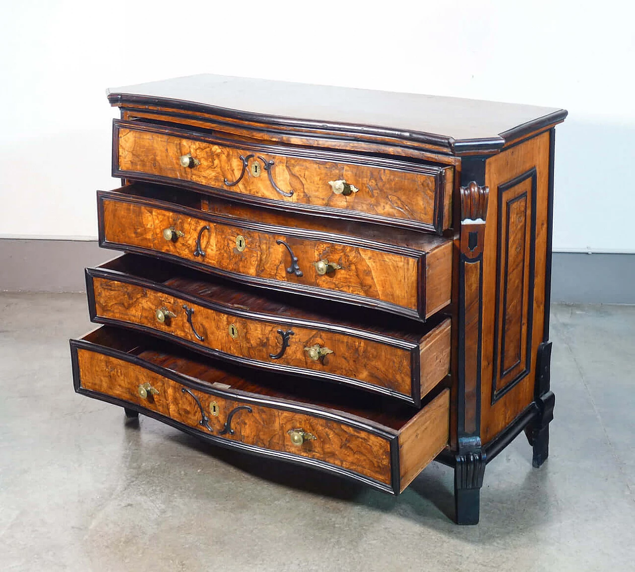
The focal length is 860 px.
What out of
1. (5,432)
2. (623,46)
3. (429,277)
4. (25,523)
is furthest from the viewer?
(623,46)

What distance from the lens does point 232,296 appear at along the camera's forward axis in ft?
7.19

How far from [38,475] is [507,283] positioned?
1.37 meters

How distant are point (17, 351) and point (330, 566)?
1668 mm

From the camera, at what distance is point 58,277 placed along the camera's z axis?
3.71 meters

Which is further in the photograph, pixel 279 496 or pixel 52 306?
pixel 52 306

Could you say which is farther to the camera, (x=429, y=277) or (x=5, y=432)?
(x=5, y=432)

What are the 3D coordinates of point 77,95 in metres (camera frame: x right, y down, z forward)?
(-0.98, -0.78, 3.52)

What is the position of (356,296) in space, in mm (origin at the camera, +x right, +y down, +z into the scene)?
(86, 23, 1902)

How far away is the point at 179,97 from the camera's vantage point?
217 centimetres

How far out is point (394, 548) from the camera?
2.04m

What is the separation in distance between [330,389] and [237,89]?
2.80ft

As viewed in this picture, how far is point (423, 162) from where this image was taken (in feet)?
6.02

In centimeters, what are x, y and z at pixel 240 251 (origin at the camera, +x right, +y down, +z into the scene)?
(-18, -8, 205)

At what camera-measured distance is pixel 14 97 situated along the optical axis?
355cm

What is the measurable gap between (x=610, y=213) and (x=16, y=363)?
2.29 metres

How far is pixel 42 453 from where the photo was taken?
8.15ft

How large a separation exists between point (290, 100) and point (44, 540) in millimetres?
1241

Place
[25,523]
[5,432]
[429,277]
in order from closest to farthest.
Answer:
[429,277], [25,523], [5,432]

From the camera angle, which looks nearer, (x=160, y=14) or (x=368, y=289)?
(x=368, y=289)

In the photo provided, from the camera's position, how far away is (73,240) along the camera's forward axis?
3670mm

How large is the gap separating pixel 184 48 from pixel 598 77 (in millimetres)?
1585

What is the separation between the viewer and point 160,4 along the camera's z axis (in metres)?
3.37
